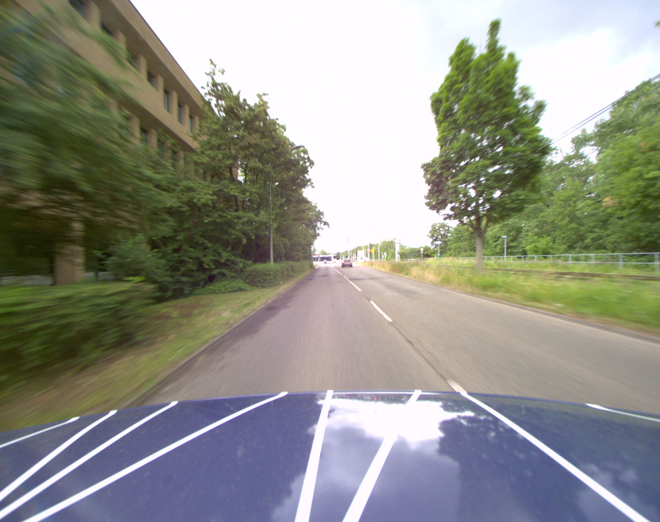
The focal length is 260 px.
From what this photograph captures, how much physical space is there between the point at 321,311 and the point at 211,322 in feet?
10.6

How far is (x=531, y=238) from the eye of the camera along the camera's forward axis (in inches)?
1319

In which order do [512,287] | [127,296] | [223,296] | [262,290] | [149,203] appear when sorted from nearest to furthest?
[127,296]
[149,203]
[512,287]
[223,296]
[262,290]

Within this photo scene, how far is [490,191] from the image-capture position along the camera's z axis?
10.2 m

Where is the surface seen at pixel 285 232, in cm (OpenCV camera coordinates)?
(-362, -231, 2094)

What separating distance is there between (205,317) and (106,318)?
12.1 ft

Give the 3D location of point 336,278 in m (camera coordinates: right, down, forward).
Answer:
(0.58, 1.47, 22.45)

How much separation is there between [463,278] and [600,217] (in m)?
22.8

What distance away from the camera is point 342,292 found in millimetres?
13044

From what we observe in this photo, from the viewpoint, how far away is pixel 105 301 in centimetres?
375

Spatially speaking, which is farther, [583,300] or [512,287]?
[512,287]

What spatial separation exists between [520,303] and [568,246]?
29.9m

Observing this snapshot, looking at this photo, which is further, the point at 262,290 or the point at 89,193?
the point at 262,290

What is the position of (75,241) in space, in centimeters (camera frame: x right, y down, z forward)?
(-539, -41, 552)

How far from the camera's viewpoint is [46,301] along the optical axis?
379 cm

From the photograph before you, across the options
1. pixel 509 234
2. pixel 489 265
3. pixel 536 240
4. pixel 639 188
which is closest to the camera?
pixel 639 188

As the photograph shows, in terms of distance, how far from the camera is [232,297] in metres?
11.9

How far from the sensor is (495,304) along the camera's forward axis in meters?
7.97

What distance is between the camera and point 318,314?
7824 millimetres

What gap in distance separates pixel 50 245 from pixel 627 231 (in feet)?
97.6

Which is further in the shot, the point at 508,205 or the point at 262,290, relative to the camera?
the point at 262,290

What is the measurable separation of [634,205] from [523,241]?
18308 mm

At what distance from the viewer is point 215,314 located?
7722 mm
